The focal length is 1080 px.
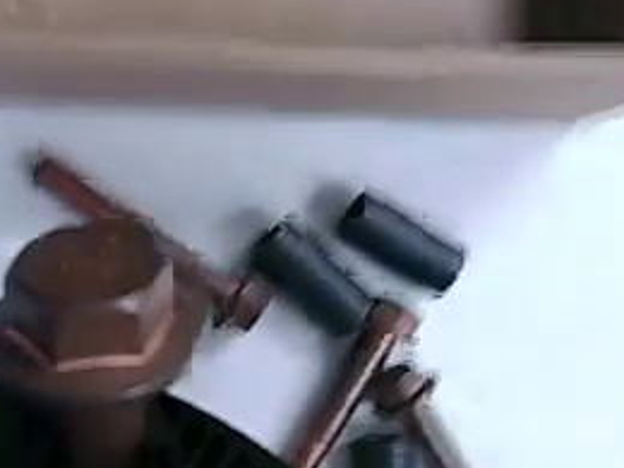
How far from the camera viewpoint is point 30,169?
309mm

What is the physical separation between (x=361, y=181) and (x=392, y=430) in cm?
7.6

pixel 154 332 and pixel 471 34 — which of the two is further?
pixel 471 34

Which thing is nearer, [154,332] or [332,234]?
[154,332]

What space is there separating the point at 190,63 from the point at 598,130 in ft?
0.485

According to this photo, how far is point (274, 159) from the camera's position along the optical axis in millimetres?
332

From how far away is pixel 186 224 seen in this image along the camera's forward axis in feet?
1.052

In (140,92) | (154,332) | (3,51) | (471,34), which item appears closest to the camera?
(154,332)

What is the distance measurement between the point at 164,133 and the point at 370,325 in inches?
3.30

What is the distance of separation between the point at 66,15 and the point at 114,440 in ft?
0.731

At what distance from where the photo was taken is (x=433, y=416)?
0.326m

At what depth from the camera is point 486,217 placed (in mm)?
349

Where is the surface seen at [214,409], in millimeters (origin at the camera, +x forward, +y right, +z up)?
(315, -28, -51)

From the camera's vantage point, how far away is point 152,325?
0.114m

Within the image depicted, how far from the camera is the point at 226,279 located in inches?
12.54

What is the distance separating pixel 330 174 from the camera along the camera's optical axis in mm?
336

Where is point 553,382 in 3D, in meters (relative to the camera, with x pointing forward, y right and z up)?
(0.348, 0.073, -0.046)
